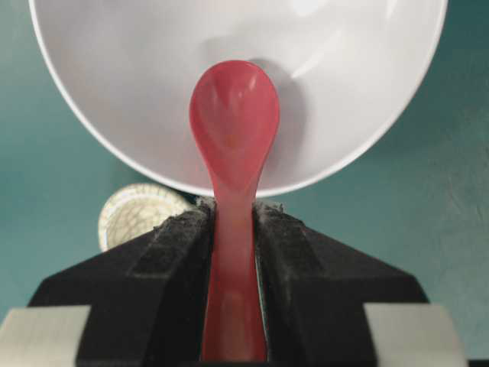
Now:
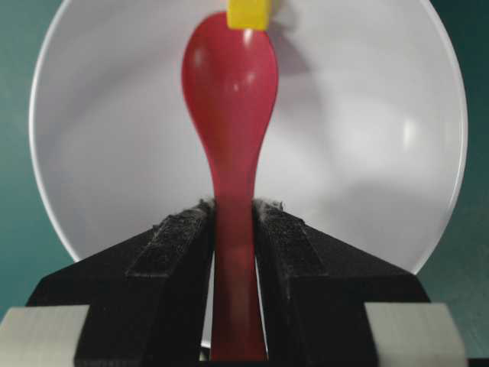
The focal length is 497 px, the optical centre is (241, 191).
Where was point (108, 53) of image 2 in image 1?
out of view
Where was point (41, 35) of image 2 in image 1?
out of view
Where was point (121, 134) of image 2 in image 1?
out of view
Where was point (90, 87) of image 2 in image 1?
out of view
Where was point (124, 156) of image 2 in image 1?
out of view
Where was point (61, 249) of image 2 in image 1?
[59, 100]
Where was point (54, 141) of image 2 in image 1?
out of view
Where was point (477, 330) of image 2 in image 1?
[468, 167]
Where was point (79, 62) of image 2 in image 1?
out of view
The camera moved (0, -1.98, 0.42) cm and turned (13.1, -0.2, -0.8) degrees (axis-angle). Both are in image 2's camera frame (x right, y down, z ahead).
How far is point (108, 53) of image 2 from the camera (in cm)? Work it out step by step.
Match in image 1: out of view, so can't triangulate
Depth ≈ 19.2 cm
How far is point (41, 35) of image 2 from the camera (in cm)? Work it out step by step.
Match in image 1: out of view, so can't triangulate
Depth ≈ 24.5 cm
